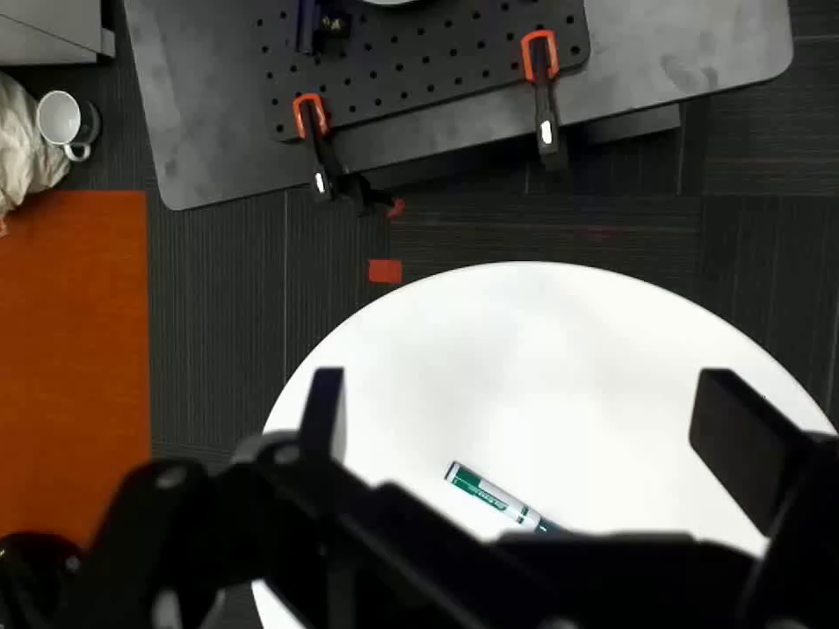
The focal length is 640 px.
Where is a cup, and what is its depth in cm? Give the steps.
Position in the image: (68, 121)
Opposite edges: (57, 145), (76, 100)
Size in pixels = sqrt((76 - 57)**2 + (145 - 100)**2) = 49 px
True size ~ 10.4 cm
Depth = focal length * true size / size in pixels = 640 * 10.4 / 49 = 135.8 cm
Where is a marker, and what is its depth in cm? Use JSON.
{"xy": [463, 477], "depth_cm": 63.5}
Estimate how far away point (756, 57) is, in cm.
55.5
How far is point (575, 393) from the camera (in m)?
0.598
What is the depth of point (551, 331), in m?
0.595
